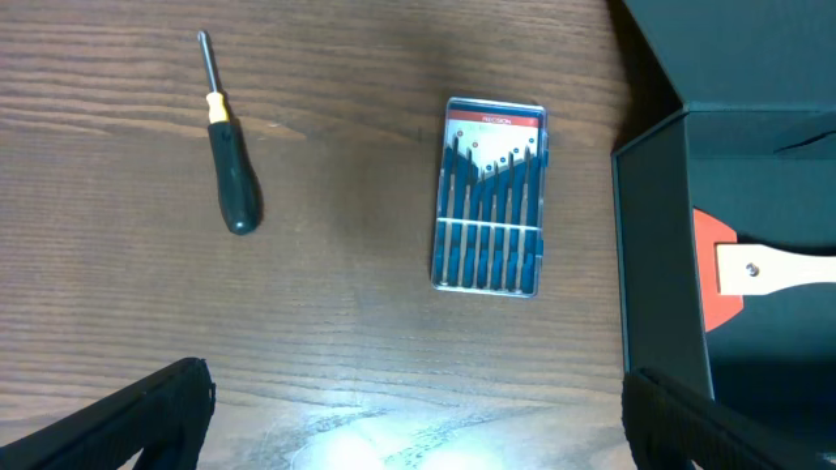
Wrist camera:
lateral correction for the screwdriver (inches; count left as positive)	5
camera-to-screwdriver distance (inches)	11
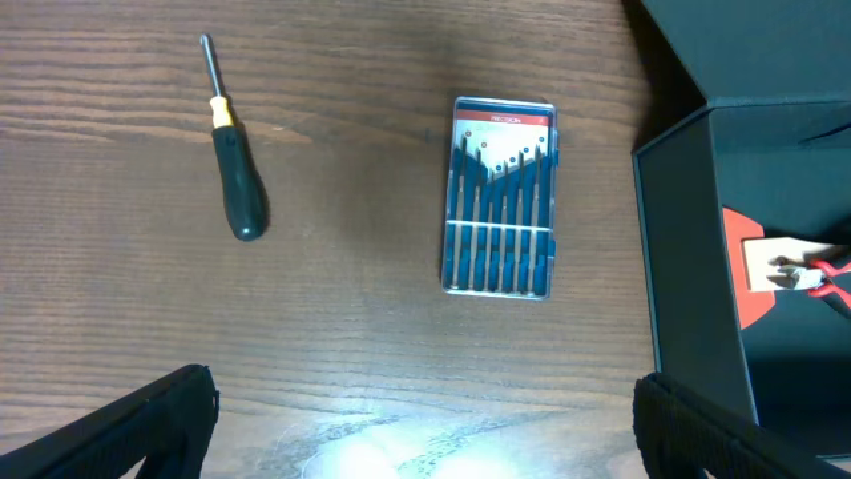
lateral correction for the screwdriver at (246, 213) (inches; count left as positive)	5
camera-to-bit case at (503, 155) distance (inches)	12
